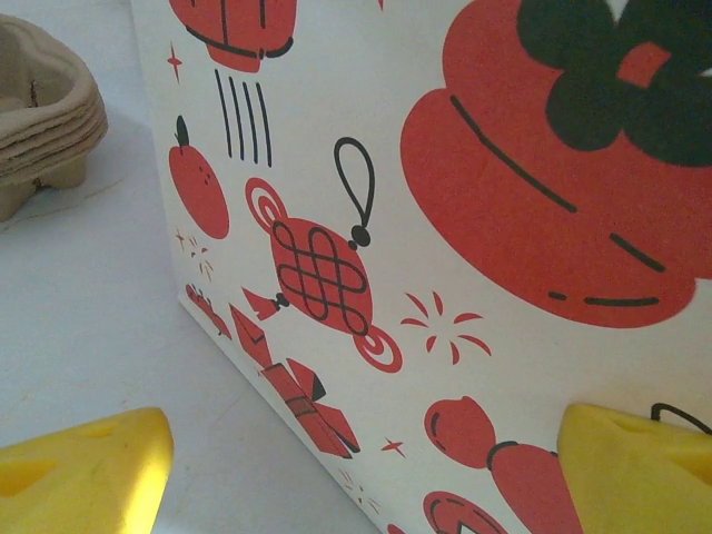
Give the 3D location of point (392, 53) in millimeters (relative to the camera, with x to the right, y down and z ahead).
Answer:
(7, -41, 84)

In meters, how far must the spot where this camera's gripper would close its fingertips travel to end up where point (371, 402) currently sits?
0.05

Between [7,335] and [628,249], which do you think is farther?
[7,335]

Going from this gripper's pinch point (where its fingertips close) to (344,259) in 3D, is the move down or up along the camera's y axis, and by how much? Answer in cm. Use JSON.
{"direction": "up", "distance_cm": 3.7}

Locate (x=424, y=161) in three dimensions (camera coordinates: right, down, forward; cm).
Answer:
(1.4, -2.1, 9.0)

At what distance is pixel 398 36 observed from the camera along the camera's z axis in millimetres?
81

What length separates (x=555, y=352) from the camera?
0.289 feet

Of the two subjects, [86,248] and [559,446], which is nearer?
[559,446]

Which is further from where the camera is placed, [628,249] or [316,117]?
[316,117]

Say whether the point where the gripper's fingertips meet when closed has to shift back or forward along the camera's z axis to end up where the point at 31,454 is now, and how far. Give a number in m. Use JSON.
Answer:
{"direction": "back", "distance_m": 0.022}

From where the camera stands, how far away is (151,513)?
0.09 metres

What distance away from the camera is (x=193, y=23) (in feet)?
0.40

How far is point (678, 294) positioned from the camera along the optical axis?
0.07m

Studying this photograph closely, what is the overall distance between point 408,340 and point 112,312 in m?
0.18

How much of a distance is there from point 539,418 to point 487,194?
0.176 ft

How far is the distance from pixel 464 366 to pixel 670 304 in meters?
0.05

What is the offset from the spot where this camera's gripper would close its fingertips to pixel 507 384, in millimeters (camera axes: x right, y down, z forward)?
(33, -8, 7)

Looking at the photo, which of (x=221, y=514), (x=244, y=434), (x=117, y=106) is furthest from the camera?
(x=117, y=106)

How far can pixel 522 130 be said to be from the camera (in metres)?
0.07

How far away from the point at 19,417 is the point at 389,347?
180 mm

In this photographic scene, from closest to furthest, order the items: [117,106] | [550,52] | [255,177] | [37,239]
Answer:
[550,52], [255,177], [37,239], [117,106]

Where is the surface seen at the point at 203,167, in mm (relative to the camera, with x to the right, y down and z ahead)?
(-54, -35, 154)

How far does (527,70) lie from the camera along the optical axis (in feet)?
0.22

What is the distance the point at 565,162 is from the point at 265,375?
0.17 metres

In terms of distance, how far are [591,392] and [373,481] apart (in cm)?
11.2

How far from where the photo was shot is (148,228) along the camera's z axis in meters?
0.27

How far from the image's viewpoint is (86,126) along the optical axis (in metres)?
0.23
